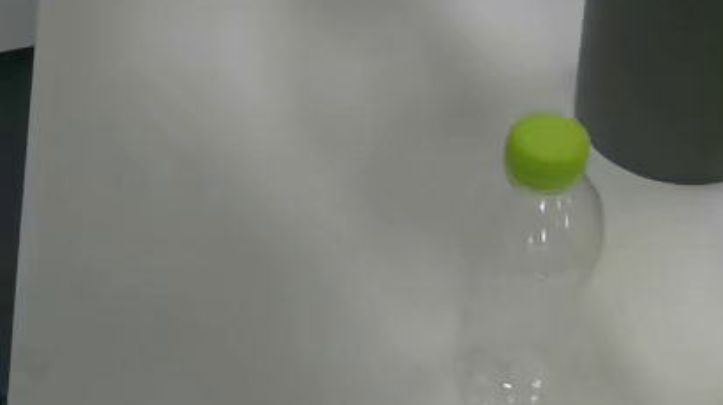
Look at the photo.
[request] Ignore everything else; how wide is the lime cap?
[reply] Side to side, the width of the lime cap is about 30 millimetres.
[request] How far apart, point to point, are the lime cap seen at x=544, y=152 and the bottle seen at x=528, y=257?
[reply] The lime cap seen at x=544, y=152 and the bottle seen at x=528, y=257 sit about 44 millimetres from each other.
[request] Guess how far the lime cap is from the lens.
[reply] The lime cap appears at a camera distance of 255 millimetres.
